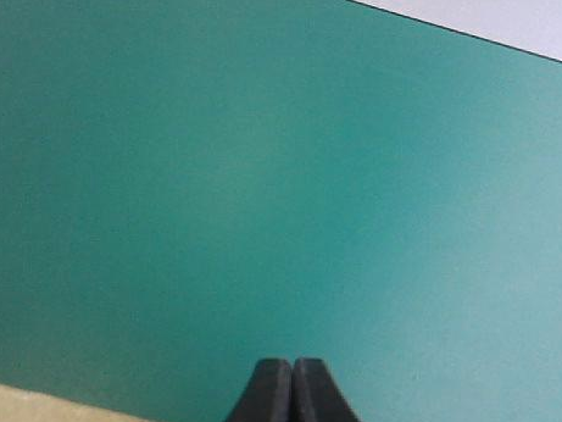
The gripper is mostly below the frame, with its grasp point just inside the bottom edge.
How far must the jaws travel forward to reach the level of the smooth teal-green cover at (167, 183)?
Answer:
32.7 centimetres or so.
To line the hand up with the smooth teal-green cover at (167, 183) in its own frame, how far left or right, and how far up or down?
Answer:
Go 8.8 centimetres left and 4.2 centimetres down.
